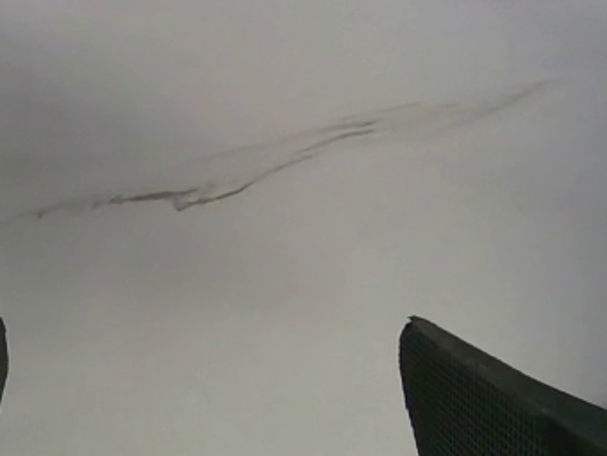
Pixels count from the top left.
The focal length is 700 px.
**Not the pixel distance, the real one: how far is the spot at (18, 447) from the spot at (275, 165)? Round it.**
14 cm

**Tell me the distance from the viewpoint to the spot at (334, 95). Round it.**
29 cm

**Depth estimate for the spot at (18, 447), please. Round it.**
21 cm

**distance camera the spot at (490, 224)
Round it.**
31 cm

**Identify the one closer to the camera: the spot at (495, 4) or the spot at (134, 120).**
the spot at (134, 120)

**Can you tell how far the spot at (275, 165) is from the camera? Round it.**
27 cm

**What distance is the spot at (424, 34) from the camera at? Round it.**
31 cm

